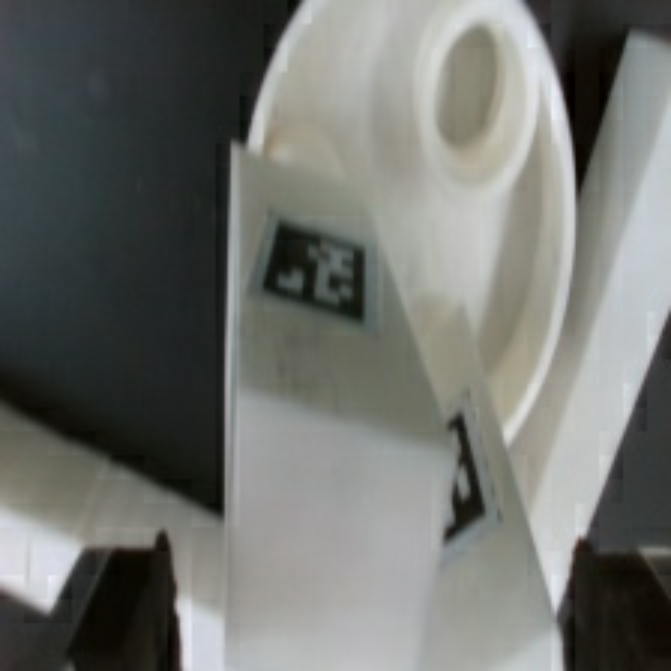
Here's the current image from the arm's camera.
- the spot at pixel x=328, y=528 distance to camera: 79 millimetres
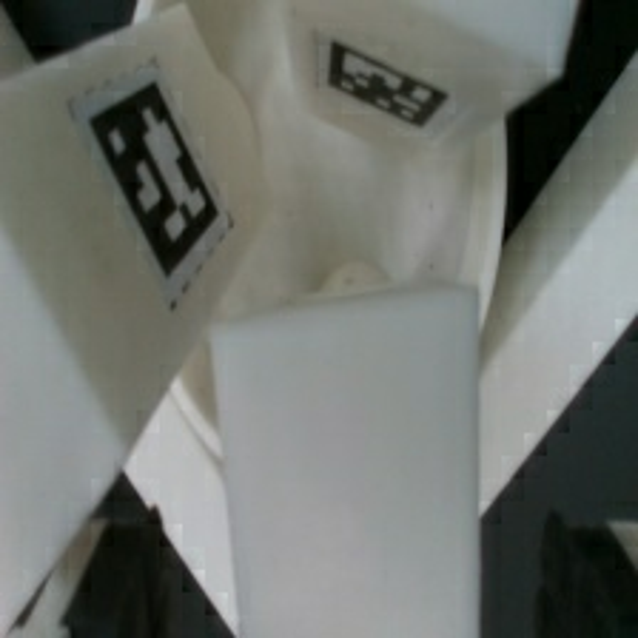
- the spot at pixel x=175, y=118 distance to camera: 96 millimetres
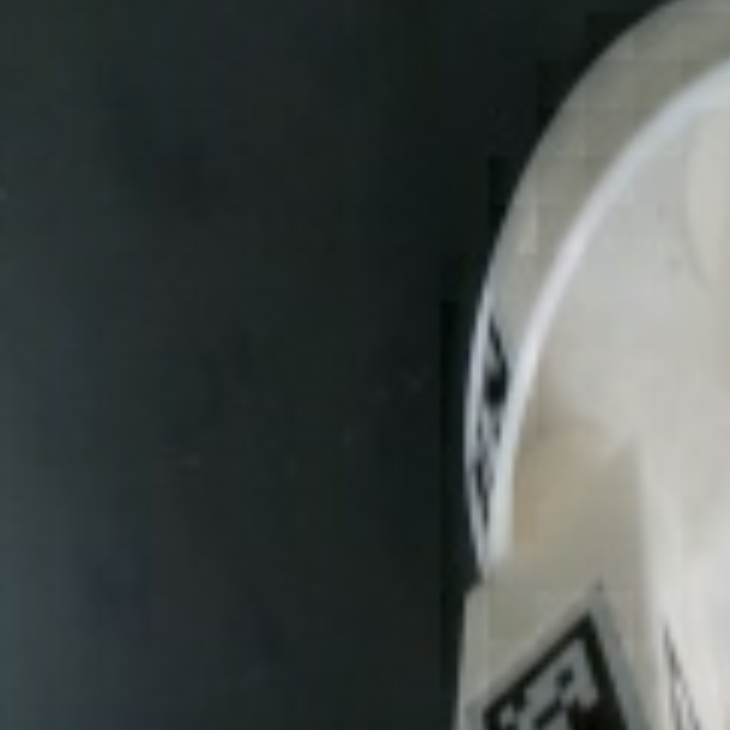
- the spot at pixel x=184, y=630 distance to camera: 206 millimetres
